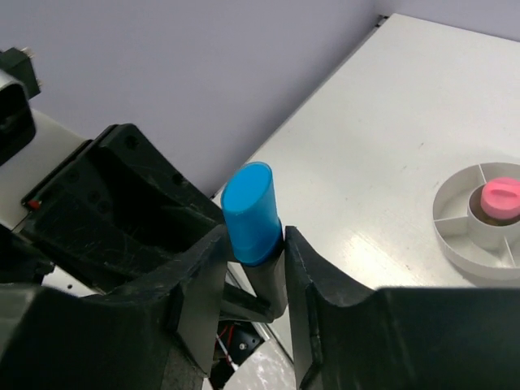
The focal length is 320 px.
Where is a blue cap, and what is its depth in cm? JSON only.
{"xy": [248, 201], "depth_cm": 11.1}
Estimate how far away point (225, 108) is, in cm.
72.8
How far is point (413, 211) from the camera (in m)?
0.55
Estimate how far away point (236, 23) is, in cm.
63.7
